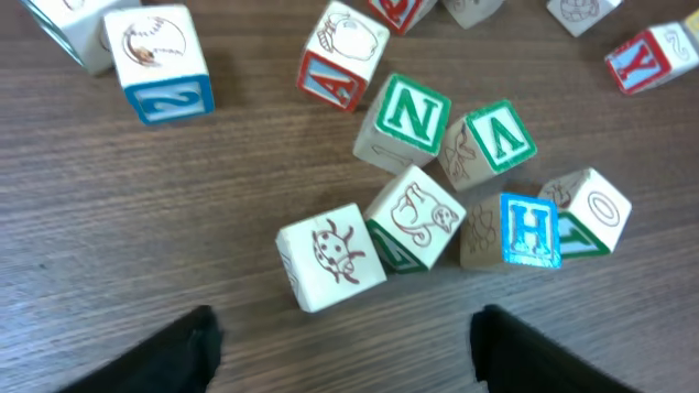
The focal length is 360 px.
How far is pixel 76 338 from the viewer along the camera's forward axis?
12.2 centimetres

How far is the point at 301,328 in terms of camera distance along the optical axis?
0.468 feet

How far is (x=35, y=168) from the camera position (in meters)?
0.132

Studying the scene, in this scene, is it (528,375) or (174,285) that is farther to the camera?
(174,285)

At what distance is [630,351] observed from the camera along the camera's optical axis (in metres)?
0.184

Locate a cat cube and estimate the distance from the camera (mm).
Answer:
(419, 214), 136 mm

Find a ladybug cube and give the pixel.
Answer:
[331, 258]

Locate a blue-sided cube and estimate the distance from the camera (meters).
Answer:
(163,62), 0.126 meters

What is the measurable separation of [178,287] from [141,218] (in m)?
0.031

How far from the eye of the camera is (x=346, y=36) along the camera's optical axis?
0.150m

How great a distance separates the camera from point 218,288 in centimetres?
13.8

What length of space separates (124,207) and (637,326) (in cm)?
25.6

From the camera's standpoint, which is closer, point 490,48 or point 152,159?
point 152,159

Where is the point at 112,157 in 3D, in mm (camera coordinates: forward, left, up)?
(140, 93, 15)

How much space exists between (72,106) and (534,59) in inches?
9.71

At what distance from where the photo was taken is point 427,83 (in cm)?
19.5

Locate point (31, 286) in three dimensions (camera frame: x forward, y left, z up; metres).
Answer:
(0.122, 0.110, -0.031)

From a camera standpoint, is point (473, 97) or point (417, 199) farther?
point (473, 97)

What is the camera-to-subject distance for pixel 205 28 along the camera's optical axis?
166 mm

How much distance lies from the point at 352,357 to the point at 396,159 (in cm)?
8.6
